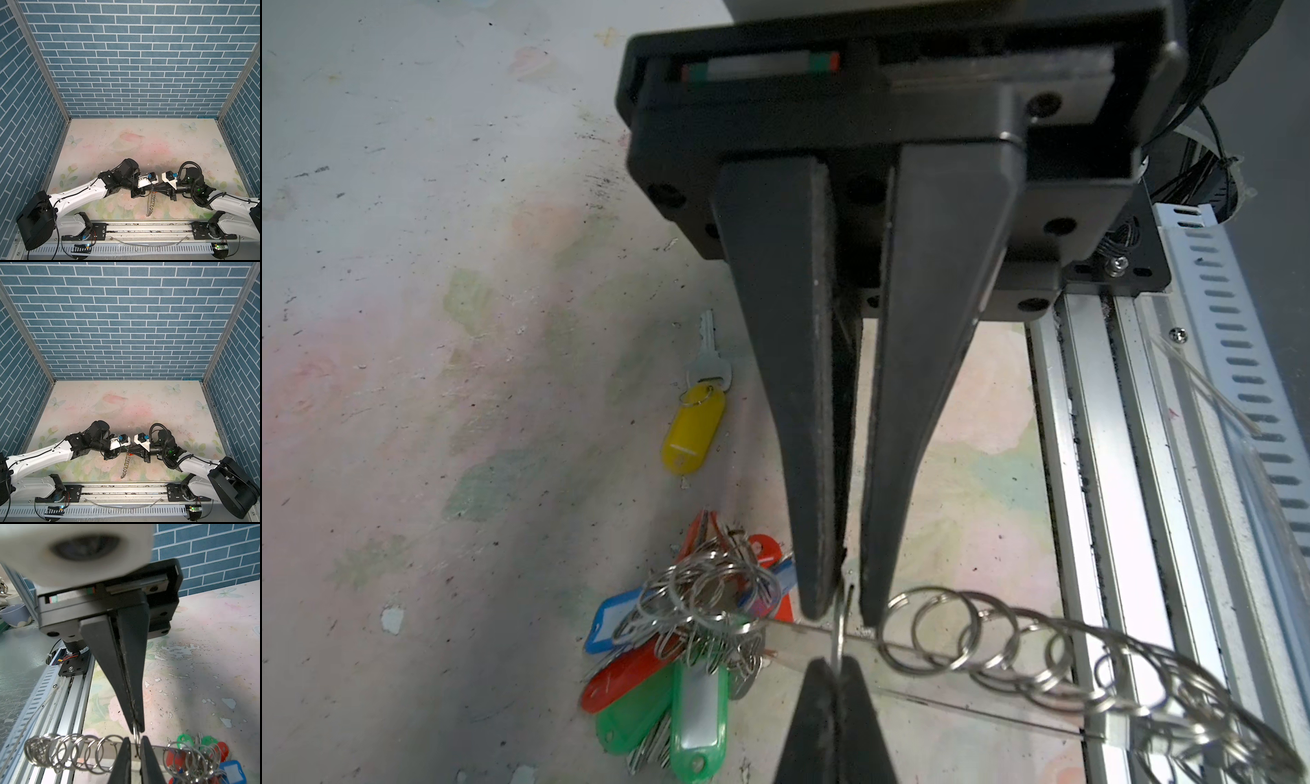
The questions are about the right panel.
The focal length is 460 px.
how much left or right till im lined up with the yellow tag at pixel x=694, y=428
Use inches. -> About 2.6 inches to the left.
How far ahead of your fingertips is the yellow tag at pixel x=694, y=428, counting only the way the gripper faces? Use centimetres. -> 15.1 centimetres.
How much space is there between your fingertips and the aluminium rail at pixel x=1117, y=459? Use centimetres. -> Distance is 21.4 centimetres.
